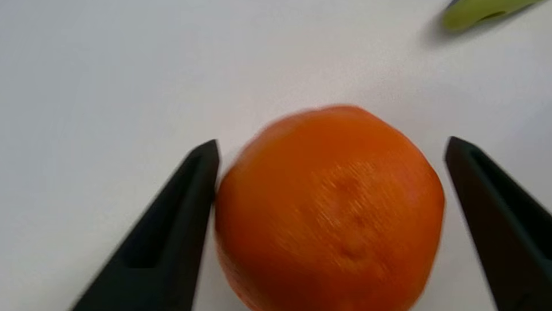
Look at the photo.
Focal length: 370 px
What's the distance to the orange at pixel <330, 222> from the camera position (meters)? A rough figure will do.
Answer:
0.09 m.
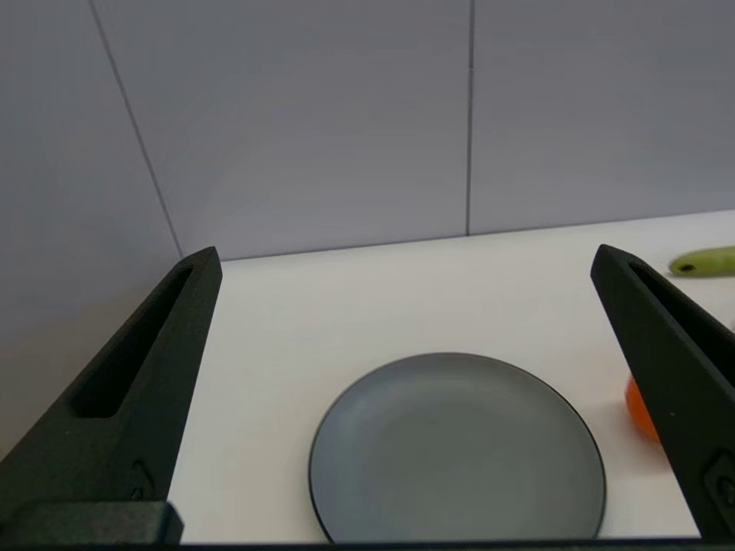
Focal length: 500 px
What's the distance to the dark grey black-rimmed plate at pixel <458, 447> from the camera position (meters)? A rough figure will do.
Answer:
0.41 m.
